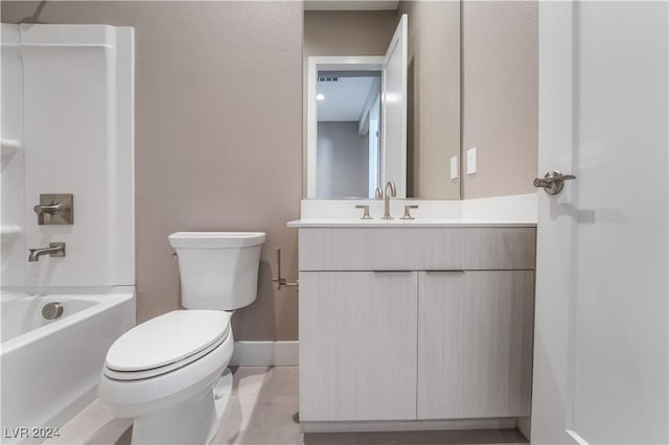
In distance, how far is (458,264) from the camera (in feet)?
3.32

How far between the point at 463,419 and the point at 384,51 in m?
1.68

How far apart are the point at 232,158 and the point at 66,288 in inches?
42.8

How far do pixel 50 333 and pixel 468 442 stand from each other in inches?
61.6

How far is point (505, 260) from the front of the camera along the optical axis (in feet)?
3.34

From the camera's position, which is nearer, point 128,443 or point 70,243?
point 128,443

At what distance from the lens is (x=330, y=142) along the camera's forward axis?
1.57 metres

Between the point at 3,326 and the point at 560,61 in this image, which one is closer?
the point at 560,61

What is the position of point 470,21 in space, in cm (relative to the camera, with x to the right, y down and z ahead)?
(65, -96, 145)

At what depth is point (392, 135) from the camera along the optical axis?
1.59 metres

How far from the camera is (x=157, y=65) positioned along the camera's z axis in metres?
1.58

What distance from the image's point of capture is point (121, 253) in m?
1.59

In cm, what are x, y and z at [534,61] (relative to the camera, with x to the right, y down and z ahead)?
(69, -56, 105)

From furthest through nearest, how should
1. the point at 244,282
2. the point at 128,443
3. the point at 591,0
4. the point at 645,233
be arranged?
the point at 244,282, the point at 128,443, the point at 591,0, the point at 645,233

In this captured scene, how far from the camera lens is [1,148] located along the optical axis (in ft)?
4.91

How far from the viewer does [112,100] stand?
5.12 ft

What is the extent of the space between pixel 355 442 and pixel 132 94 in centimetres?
189

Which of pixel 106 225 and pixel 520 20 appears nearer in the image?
pixel 520 20

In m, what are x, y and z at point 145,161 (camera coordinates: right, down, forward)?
(-0.99, -0.32, 1.59)

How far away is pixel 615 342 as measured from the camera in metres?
0.62

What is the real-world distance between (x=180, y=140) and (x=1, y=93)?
0.90 m

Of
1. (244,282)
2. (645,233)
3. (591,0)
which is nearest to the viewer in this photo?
(645,233)

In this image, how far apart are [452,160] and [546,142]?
76 cm
